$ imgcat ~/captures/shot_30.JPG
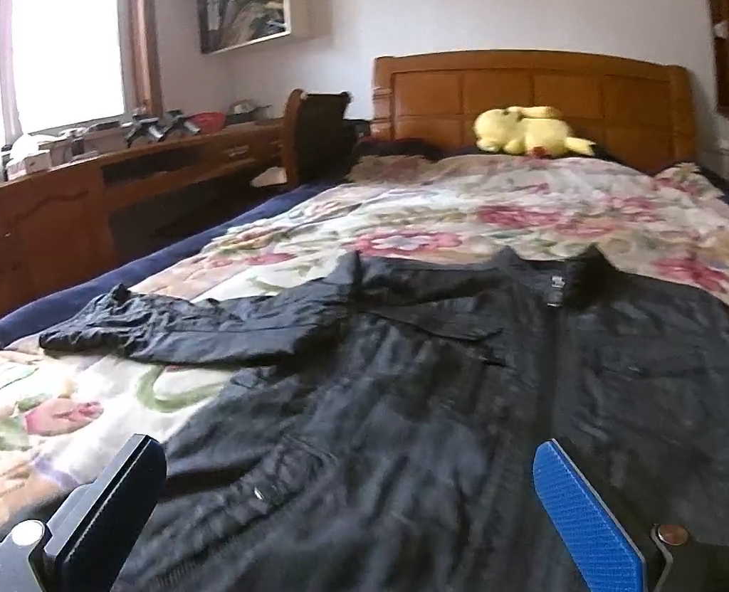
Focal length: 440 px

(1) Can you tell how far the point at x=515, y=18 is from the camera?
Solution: Roughly 156.7 cm
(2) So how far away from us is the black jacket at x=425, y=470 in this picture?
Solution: Roughly 26.2 cm
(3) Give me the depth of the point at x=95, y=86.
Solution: Roughly 151.0 cm
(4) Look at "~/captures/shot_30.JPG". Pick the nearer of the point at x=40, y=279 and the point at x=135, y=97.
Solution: The point at x=40, y=279
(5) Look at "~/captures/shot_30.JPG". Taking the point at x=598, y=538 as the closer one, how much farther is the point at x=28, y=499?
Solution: Roughly 14.7 cm
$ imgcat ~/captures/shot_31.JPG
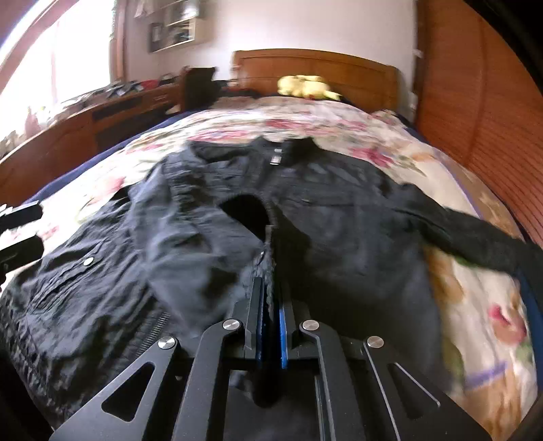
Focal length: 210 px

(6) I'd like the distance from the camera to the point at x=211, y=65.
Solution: Roughly 148.2 cm
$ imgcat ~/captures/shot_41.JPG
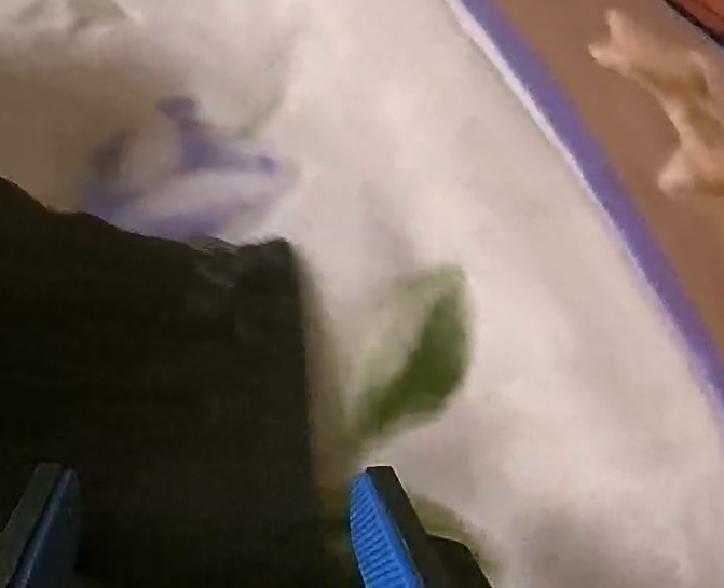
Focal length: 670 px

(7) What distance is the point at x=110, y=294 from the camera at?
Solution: Roughly 17.2 cm
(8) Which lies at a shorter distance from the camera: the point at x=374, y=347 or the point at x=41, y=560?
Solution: The point at x=41, y=560
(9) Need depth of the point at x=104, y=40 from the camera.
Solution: Roughly 31.3 cm
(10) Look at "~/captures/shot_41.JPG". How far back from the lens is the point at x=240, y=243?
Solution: Roughly 23.9 cm
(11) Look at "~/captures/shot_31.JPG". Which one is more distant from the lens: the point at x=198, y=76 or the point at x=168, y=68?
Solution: The point at x=168, y=68
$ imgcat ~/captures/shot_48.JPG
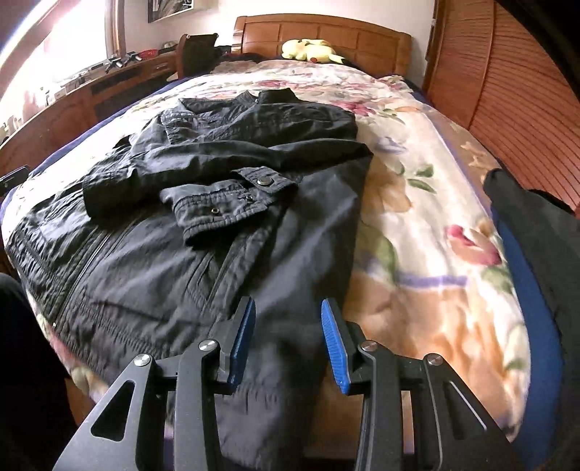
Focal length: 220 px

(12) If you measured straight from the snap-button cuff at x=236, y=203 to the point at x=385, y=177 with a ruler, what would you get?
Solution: Roughly 21.8 cm
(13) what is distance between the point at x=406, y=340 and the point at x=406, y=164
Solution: Roughly 28.8 cm
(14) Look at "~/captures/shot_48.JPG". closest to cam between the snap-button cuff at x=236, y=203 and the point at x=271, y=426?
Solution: The point at x=271, y=426
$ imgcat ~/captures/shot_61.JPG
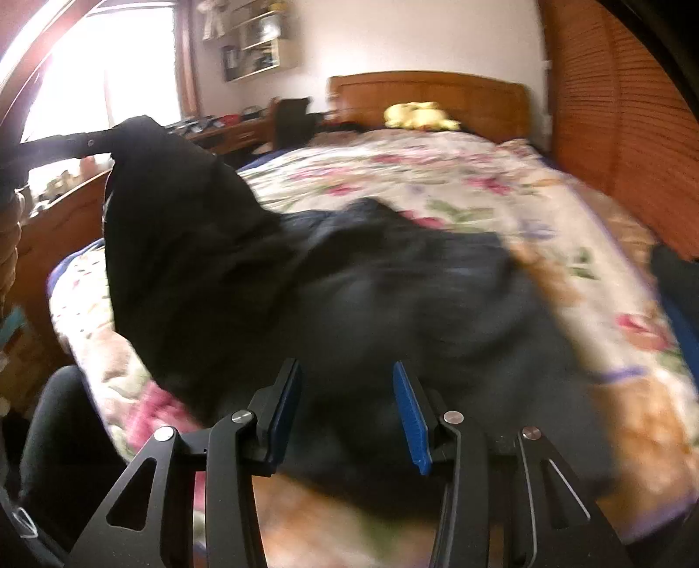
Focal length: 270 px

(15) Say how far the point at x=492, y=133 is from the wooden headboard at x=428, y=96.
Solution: Roughly 49.9 cm
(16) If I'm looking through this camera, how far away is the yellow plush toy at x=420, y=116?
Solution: Roughly 134.8 cm
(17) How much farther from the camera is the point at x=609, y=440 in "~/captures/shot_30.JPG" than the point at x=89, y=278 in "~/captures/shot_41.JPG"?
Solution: 10.2 cm
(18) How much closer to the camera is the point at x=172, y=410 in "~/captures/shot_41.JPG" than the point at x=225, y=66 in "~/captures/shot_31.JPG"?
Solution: 131.6 cm
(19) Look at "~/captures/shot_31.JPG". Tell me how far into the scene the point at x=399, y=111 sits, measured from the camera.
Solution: Roughly 138.4 cm
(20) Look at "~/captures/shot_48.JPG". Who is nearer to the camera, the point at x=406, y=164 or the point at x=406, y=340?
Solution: The point at x=406, y=340
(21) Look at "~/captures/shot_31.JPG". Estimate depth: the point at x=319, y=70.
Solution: Roughly 132.6 cm
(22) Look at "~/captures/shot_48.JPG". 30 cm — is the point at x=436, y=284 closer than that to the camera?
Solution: Yep
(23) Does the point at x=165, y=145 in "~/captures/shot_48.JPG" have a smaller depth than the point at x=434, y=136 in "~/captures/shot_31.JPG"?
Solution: Yep
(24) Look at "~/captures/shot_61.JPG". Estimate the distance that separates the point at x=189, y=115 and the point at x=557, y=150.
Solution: Roughly 243.3 cm
